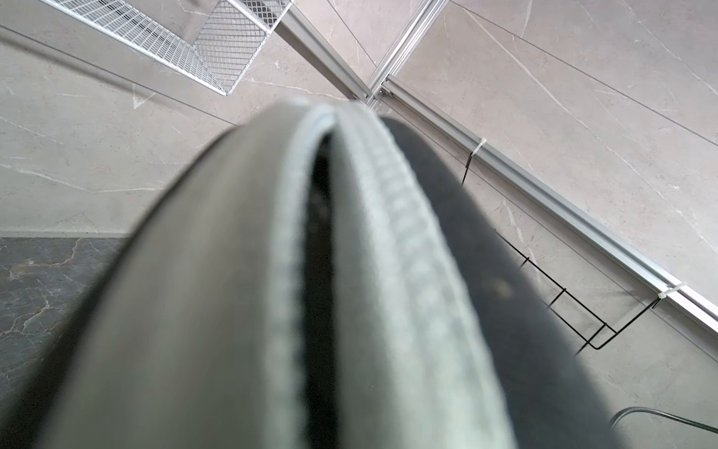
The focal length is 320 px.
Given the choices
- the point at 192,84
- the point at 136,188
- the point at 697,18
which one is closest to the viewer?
the point at 192,84

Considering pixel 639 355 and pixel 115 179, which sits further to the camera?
pixel 639 355

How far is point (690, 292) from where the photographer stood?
21.18 inches

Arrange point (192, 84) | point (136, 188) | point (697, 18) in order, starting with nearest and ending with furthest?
point (192, 84) < point (136, 188) < point (697, 18)

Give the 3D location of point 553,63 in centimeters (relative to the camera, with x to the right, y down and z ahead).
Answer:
(37.8, -29.5, 64.1)

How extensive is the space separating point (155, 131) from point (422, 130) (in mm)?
531

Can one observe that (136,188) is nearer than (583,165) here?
Yes

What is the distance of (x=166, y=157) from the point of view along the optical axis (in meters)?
0.498

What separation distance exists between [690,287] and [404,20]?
0.699 metres

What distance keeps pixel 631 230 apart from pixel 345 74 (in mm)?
585

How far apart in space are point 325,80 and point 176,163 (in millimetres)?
328

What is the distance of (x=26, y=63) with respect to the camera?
30.7 centimetres

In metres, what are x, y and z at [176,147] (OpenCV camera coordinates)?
(-0.296, -0.116, 0.500)

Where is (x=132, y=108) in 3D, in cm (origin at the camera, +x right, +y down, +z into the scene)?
(-30.7, -14.7, 41.3)

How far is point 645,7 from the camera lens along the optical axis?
58.8 cm

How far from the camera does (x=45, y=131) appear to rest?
0.355m

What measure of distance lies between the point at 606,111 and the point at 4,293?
2.999 feet

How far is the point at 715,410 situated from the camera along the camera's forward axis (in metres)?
0.548

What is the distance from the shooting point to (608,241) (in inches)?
22.98

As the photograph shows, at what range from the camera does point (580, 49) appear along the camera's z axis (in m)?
0.624

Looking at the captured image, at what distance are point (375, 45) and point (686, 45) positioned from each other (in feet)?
1.782

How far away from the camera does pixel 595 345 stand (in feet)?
1.991

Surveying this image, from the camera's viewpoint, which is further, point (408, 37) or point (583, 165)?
point (408, 37)
